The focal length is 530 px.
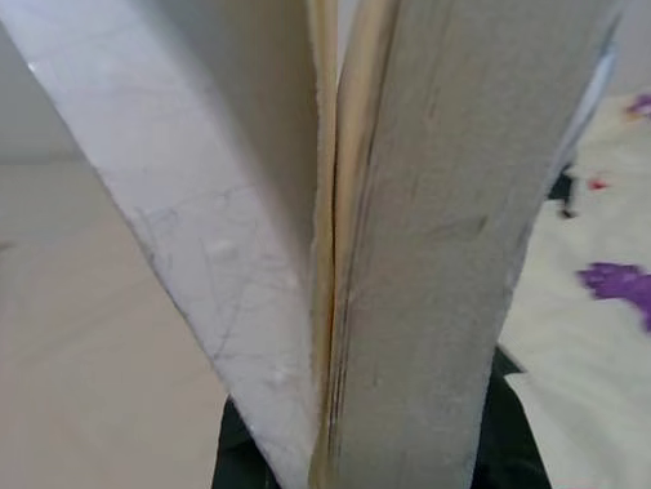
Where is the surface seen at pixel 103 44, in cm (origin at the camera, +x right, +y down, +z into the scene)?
(-2.4, -2.2, 5.5)

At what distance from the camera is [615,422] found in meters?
0.452

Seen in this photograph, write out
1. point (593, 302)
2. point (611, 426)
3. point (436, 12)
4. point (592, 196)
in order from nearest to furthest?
point (436, 12)
point (611, 426)
point (593, 302)
point (592, 196)

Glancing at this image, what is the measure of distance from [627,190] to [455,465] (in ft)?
2.471

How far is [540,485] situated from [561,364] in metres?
0.482

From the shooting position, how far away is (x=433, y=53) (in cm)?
4.7

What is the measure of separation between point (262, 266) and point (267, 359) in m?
0.011

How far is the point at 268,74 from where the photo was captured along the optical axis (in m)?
0.060

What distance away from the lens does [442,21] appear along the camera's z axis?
4.6 centimetres

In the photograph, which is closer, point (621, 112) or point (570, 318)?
point (570, 318)

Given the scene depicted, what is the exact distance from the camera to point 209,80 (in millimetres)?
59

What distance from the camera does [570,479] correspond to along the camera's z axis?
41.2cm

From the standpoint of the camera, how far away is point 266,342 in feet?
0.206

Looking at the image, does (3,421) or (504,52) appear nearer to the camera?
(504,52)

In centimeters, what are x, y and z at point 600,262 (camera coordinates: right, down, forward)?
(30.6, 2.0, 60.6)

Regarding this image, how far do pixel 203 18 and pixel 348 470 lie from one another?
0.055 m

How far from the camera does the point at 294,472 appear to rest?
65 millimetres

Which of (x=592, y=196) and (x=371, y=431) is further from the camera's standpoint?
(x=592, y=196)

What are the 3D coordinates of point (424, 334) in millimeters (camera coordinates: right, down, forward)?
(11, 10, 58)

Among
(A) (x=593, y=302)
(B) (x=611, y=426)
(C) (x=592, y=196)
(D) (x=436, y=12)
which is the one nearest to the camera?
(D) (x=436, y=12)

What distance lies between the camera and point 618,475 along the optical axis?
41.6cm

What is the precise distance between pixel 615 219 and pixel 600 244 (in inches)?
2.29
